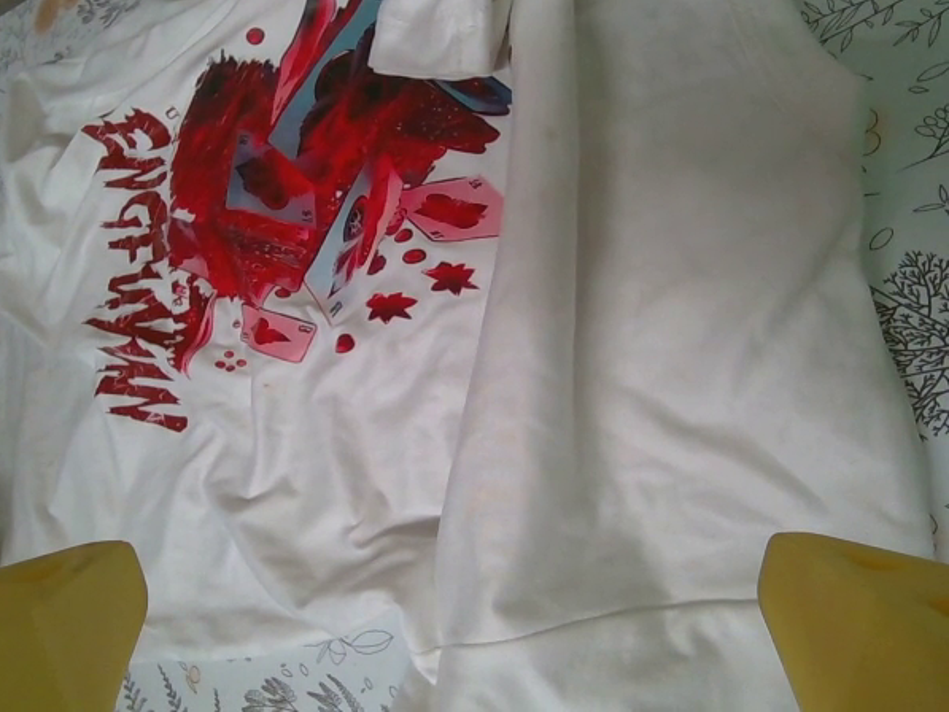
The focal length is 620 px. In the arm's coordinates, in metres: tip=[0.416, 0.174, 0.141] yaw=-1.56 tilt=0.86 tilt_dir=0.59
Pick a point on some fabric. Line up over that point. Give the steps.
Fabric: pixel (685, 394)
Going straight down, the gripper lands at: (660, 521)
Error right in the picture ~ 0.011 m
Error up in the picture ~ 0.039 m
Picture right, in the arm's axes = (cos(yaw), sin(yaw)) = (cos(-1.56), sin(-1.56)) = (0.011, -1.000)
Picture up, in the arm's axes = (-sin(yaw), cos(yaw)) = (1.000, 0.011)
Move = error right * picture right + error up * picture up = 0.011 * (0.011, -1.000) + 0.039 * (1.000, 0.011) = (0.039, -0.011) m
Goal = tip + move = (0.416, 0.174) + (0.039, -0.011) = (0.455, 0.163) m
Distance to move = sqrt(0.039**2 + (-0.011)**2) = 0.041 m
Lined up to begin with (within 0.02 m)? 0.041 >= 0.02, so no
